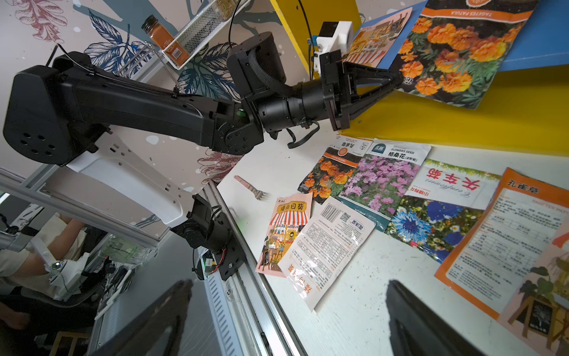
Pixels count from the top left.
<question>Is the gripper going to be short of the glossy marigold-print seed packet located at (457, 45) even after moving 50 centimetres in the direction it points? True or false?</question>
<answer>false</answer>
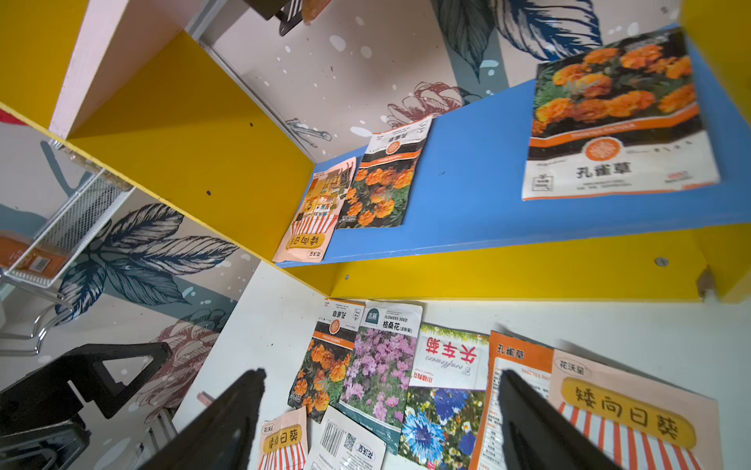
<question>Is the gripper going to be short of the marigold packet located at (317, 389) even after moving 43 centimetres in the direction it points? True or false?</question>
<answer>false</answer>
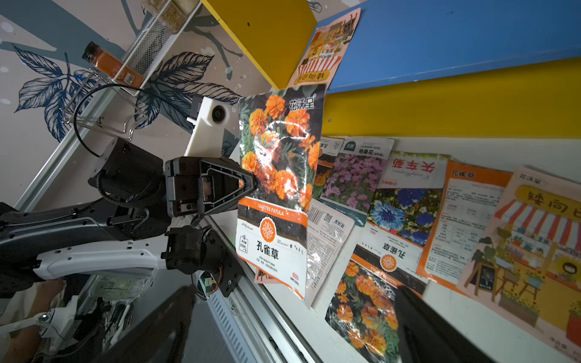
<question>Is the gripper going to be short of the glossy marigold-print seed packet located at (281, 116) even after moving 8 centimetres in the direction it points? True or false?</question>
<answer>true</answer>
